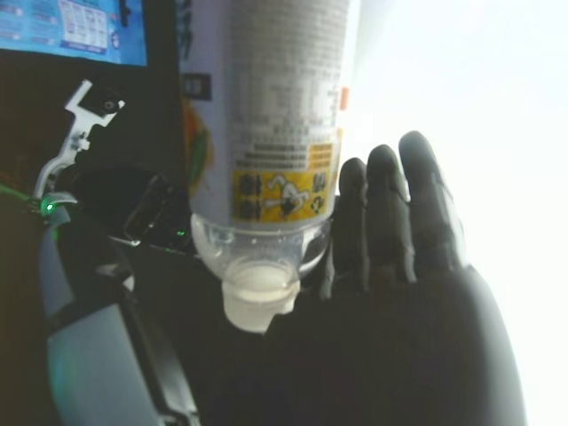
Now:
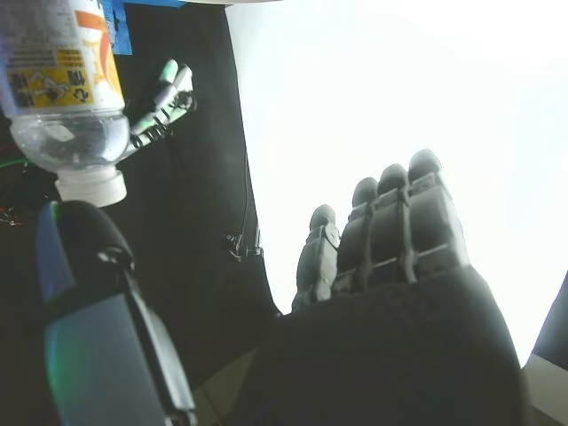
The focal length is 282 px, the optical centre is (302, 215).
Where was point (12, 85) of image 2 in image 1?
moved
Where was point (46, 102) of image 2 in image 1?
moved
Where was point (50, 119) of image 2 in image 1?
moved
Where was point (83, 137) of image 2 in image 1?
moved
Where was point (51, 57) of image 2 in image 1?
moved
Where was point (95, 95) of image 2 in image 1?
moved
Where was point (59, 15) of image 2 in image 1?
moved
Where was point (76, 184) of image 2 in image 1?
moved
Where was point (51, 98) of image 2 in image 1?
moved
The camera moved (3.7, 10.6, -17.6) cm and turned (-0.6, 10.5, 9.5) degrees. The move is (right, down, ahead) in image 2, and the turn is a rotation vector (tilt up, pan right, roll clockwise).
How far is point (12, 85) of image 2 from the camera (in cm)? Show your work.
Same point in image 1: it moved, so can't triangulate
Depth ≈ 12.7 cm
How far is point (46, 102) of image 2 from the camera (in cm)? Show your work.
Same point in image 1: it moved, so can't triangulate
Depth ≈ 13.3 cm
